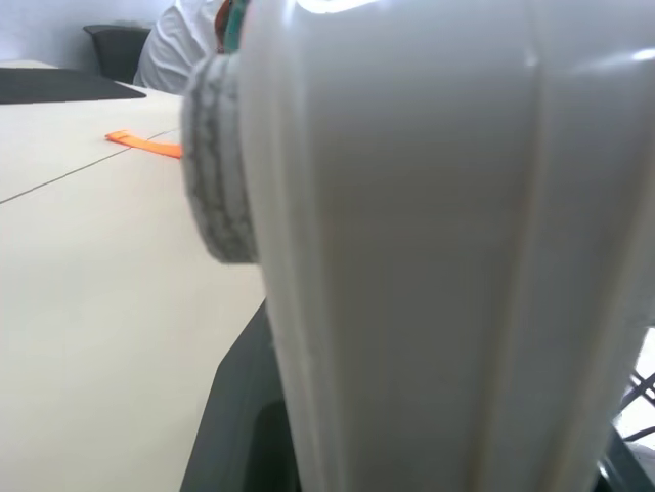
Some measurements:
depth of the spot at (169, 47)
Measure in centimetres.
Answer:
Looks like 92.4 centimetres.
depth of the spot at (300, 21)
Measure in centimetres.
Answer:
Looks like 4.3 centimetres.
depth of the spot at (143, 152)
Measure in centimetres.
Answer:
Looks like 41.8 centimetres.
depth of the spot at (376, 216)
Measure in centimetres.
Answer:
Looks like 4.6 centimetres.
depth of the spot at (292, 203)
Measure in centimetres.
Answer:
Looks like 4.6 centimetres.
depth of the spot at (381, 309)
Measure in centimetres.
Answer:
Looks like 5.0 centimetres.
